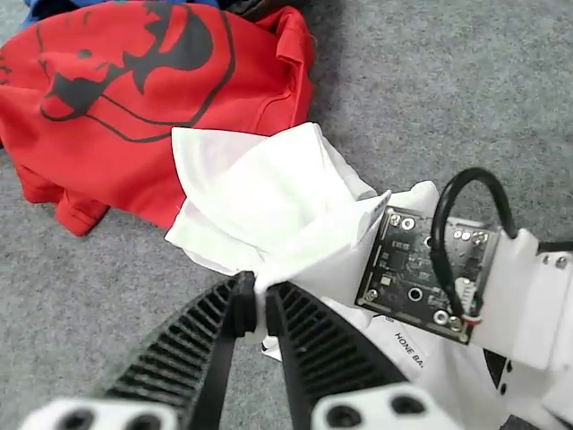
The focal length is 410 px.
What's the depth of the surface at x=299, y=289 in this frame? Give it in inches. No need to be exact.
Close to 5 in.

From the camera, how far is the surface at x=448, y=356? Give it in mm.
Roughly 240 mm from the viewpoint.

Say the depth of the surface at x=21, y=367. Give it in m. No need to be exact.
I'd estimate 0.29 m.

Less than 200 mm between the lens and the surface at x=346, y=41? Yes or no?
no

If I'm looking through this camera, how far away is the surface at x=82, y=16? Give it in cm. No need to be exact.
Close to 25 cm.

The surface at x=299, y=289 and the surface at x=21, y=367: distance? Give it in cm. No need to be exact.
roughly 27 cm

